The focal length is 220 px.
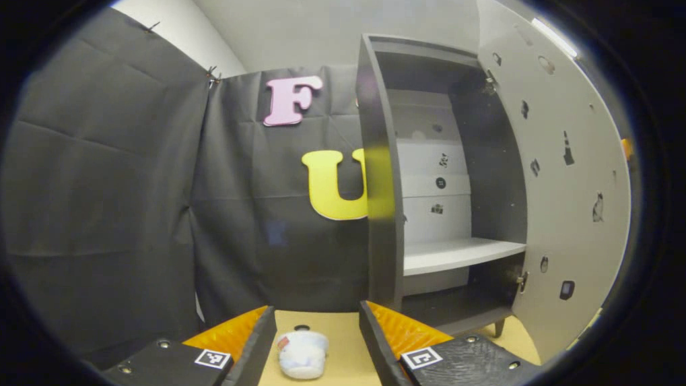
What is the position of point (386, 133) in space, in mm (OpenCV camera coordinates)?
(88, -131, 403)

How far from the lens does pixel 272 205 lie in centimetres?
91.1

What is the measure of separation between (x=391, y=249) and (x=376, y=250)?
171 millimetres

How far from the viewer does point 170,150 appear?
742 mm

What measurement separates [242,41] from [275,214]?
2614mm

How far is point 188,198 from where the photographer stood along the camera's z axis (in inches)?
34.21

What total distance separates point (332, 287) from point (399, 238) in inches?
25.21

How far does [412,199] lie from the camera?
27.80 inches

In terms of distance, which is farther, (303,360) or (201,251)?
(201,251)

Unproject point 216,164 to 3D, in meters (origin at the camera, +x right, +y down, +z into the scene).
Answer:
(-0.620, -0.169, 0.924)

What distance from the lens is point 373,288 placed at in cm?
59.5

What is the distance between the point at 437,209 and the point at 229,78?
1.419 meters

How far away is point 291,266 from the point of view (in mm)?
875

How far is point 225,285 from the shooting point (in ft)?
2.750

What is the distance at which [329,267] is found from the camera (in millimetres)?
878

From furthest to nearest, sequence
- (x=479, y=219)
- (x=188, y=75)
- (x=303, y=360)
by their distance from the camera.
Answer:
(x=188, y=75), (x=479, y=219), (x=303, y=360)

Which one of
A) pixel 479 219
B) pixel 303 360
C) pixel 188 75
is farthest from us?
pixel 188 75

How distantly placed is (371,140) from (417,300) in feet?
1.860

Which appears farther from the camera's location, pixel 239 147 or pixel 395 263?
pixel 239 147

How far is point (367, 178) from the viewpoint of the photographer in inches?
27.83

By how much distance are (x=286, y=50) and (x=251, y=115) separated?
79.14 inches

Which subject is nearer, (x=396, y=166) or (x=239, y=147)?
(x=396, y=166)

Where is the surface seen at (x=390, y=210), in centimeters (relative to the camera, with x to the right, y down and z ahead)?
(9.3, 3.8, 41.5)
